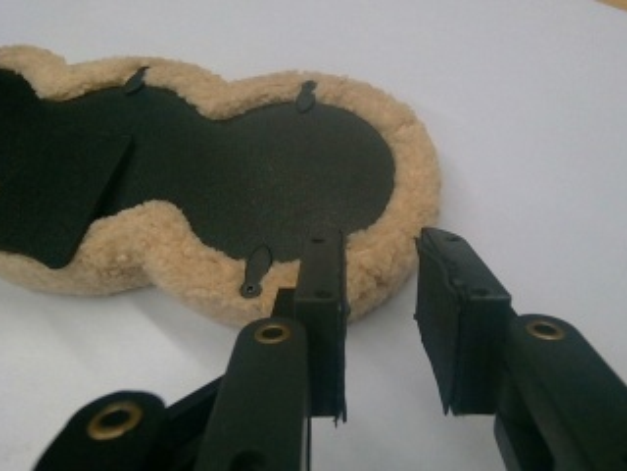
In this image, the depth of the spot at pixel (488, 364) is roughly 7.6 cm.
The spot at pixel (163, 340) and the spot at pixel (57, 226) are 5.8 cm apart.
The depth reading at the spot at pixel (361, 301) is 15.3 cm.
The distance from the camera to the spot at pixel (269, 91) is 20.8 cm.
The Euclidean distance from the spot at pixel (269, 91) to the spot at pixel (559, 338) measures 17.6 cm.
